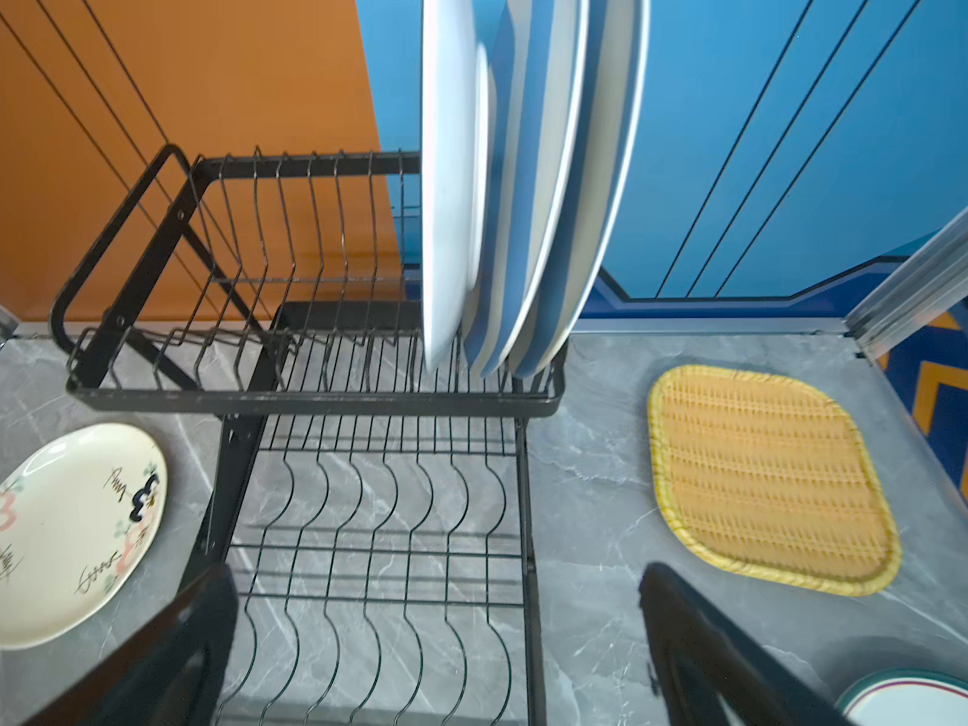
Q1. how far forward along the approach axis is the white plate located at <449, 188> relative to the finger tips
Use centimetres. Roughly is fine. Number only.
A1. 9

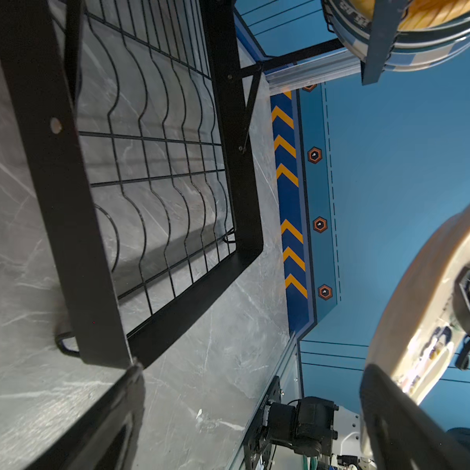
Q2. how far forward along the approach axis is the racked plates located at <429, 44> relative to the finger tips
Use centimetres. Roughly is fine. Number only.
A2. 20

